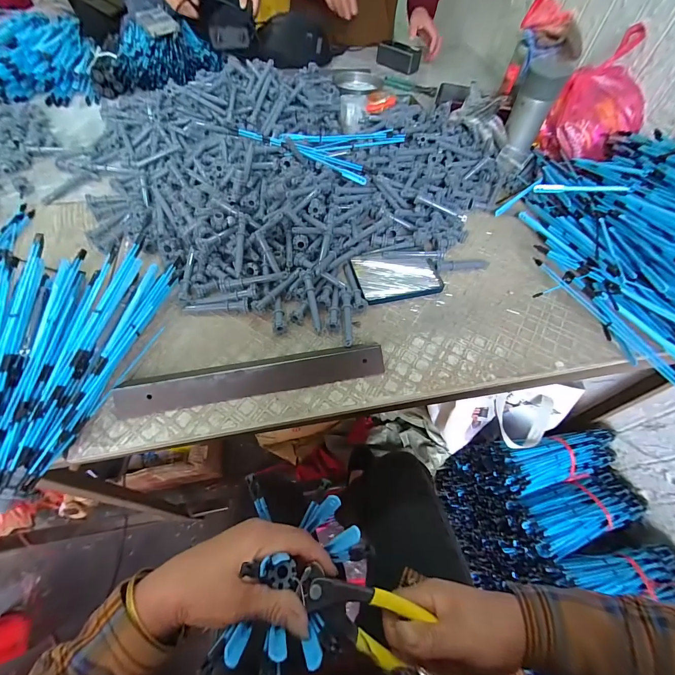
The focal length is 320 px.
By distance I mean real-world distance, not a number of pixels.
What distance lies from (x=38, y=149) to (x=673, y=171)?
44.98 inches

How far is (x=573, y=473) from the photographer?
72.6cm

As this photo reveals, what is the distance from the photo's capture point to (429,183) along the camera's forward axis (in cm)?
59.7

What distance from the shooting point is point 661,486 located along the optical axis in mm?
680

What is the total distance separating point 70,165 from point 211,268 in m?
0.43

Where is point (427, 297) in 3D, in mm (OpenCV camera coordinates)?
(137, -60, 489)

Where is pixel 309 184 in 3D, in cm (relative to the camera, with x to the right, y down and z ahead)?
(-4.7, -25.4, 53.7)

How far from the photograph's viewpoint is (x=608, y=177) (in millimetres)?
565

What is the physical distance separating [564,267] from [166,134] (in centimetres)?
75.6

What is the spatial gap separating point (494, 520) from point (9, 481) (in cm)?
86.2

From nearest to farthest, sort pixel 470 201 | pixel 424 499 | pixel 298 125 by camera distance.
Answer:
pixel 424 499
pixel 470 201
pixel 298 125

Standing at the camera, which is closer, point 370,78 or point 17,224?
point 17,224

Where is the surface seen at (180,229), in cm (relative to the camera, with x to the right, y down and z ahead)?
(-25.0, -17.2, 51.3)

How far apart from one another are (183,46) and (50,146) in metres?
0.40

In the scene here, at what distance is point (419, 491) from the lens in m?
0.54

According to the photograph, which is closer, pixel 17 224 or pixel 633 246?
pixel 633 246

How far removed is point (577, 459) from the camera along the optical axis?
2.379 feet

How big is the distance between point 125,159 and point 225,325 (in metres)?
0.47

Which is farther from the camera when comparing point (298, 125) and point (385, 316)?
point (298, 125)

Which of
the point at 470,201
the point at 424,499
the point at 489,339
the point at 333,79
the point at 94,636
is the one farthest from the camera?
the point at 333,79

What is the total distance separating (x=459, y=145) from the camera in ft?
2.09

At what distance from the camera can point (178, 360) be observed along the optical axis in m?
0.42

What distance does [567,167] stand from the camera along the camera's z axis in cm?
61.8
